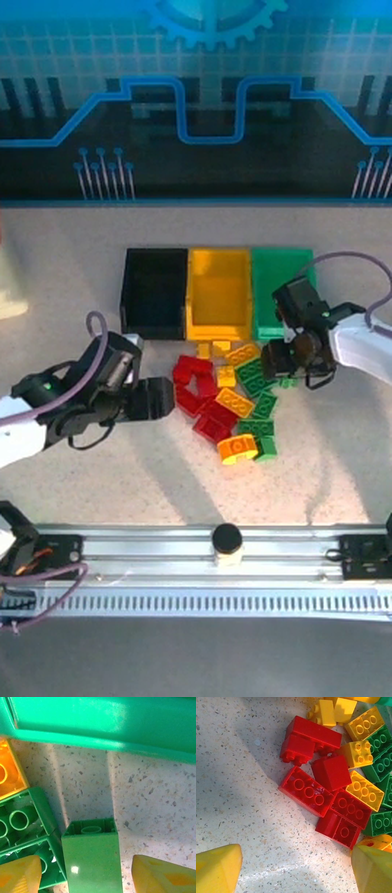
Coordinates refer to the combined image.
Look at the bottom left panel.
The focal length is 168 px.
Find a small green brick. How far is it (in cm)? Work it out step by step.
Pixel: (92, 862)
Edges: (64, 861), (120, 856)
Size in pixels = √((120 - 64)² + (861 - 856)²) = 56 px
True size ≈ 3.1 cm
Depth = focal length × true size / size in pixels = 168 × 3.1 / 56 = 9.3 cm
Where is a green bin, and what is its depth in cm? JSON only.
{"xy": [117, 722], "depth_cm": 7.4}
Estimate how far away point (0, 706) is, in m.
0.074
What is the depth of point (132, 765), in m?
0.114
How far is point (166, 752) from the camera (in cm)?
8.1
